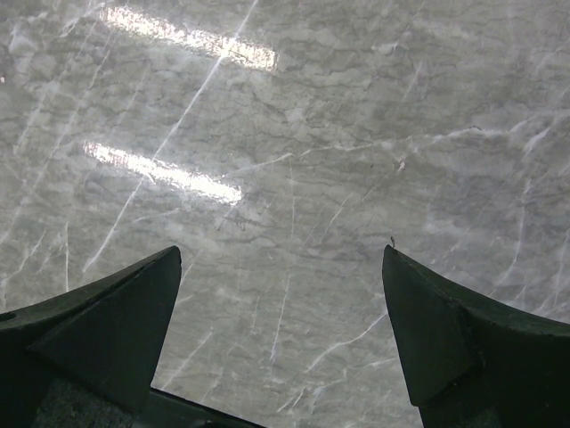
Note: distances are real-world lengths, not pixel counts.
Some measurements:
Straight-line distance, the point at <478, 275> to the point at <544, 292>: 5.2 cm.
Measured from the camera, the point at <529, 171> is 24.9 cm away.
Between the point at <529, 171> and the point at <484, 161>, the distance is 3.3 cm.
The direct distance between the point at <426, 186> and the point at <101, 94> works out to 26.4 cm.
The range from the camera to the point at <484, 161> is 25.2 cm.
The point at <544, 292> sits 27.1 cm from the camera.
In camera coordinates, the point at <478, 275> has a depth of 27.4 cm.
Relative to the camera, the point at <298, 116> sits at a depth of 26.1 cm.
